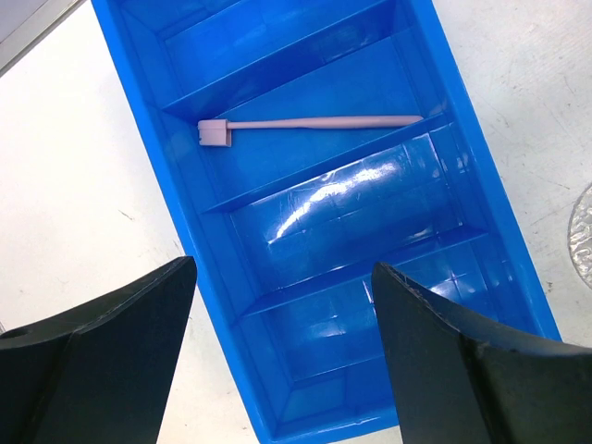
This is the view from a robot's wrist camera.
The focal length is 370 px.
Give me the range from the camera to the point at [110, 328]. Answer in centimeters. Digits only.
8.3
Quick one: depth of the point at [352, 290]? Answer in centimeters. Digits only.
30.6
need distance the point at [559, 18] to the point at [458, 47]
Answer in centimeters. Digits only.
7.2
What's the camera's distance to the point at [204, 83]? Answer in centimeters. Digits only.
31.7
